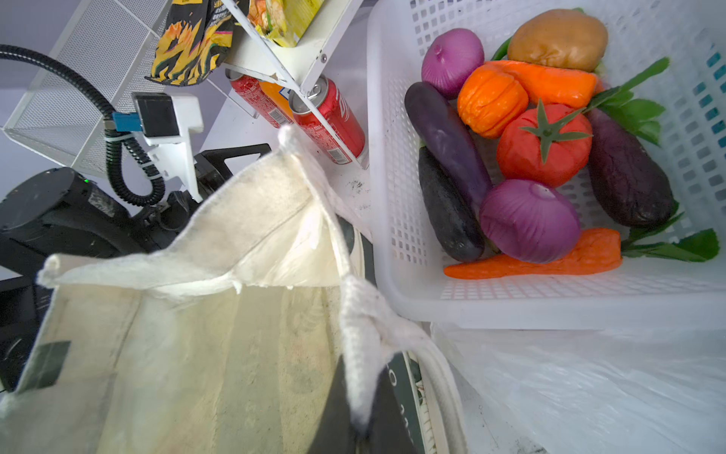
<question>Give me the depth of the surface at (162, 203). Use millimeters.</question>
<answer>239 mm or so.</answer>
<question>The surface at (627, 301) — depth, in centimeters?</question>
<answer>About 15.1 cm from the camera.</answer>
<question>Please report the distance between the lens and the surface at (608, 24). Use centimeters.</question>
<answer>Around 25.7 cm.</answer>
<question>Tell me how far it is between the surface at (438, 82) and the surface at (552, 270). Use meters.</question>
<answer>The distance is about 0.227 m.</answer>
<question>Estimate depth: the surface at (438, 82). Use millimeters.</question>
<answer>Depth: 307 mm.</answer>
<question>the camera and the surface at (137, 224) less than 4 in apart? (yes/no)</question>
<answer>no</answer>
